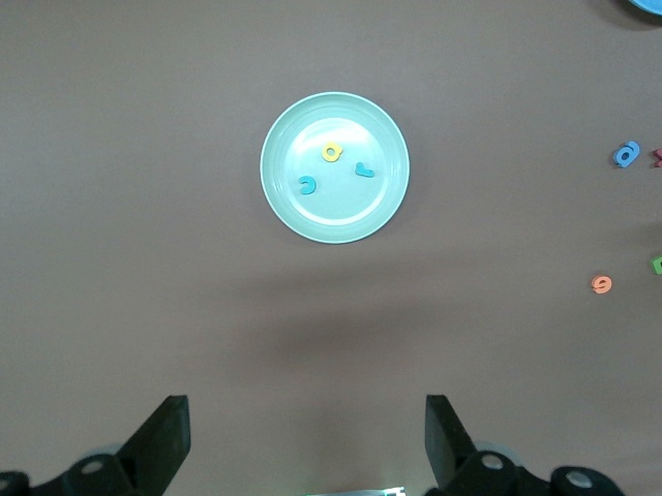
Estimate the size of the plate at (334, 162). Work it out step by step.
Actual span ≈ 19.7 cm
Opposite edges: (335, 92), (335, 243)
Span in pixels = 243 - 92 = 151 px
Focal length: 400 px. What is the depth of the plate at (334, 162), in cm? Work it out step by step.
Depth = focal length · actual span / span in pixels = 400 · 19.7 / 151 = 52.2 cm
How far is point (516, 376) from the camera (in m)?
0.612
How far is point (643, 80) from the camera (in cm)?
53.2
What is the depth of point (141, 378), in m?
0.613
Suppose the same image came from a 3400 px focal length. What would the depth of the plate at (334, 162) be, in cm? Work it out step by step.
Depth = focal length · actual span / span in pixels = 3400 · 19.7 / 151 = 443.6 cm
